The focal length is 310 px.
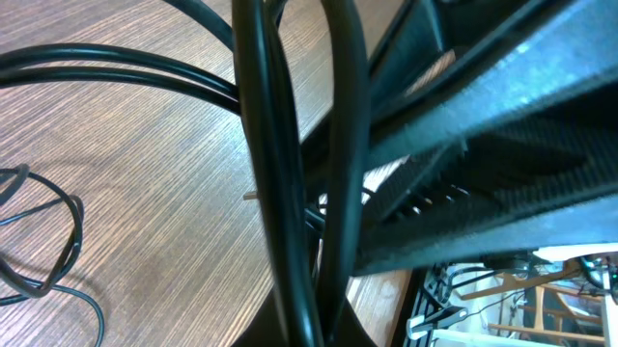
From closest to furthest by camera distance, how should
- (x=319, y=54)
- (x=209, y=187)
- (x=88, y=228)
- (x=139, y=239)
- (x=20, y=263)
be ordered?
(x=20, y=263) < (x=88, y=228) < (x=139, y=239) < (x=209, y=187) < (x=319, y=54)

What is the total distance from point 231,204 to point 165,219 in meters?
0.065

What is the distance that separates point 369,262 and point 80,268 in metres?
0.253

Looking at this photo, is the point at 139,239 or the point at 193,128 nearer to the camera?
the point at 139,239

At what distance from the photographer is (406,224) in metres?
0.079

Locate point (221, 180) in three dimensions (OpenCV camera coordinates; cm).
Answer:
(-9.1, 0.6, 32.4)

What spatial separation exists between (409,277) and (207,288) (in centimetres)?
31.8

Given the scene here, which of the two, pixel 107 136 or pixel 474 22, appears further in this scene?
pixel 107 136

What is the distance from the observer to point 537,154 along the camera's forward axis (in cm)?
8.2

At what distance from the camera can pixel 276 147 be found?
0.061 meters

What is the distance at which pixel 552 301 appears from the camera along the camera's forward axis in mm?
2333

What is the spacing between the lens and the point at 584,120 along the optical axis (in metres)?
0.080

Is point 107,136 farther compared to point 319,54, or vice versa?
point 319,54

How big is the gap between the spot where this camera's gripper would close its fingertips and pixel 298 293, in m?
0.033

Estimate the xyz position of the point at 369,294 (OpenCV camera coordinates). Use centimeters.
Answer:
(8.1, 16.2, 42.2)

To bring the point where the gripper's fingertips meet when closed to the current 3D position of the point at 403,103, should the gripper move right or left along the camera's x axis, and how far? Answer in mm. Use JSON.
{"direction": "right", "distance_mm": 18}

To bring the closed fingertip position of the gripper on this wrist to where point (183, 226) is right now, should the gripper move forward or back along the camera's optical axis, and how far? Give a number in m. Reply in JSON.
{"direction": "forward", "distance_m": 0.195}

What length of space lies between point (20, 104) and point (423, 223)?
0.990 feet

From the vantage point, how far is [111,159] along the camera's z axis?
0.266 m

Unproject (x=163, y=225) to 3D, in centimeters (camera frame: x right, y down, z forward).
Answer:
(-13.1, 4.5, 28.0)

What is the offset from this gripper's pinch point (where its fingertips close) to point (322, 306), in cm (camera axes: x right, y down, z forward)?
(0.4, -0.5, -2.7)

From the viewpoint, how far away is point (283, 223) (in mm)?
63

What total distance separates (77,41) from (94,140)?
0.089 metres

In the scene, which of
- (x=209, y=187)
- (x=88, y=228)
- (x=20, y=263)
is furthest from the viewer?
(x=209, y=187)

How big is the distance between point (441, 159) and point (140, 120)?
27.9 centimetres

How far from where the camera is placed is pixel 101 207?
0.832 feet

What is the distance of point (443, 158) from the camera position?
94 mm
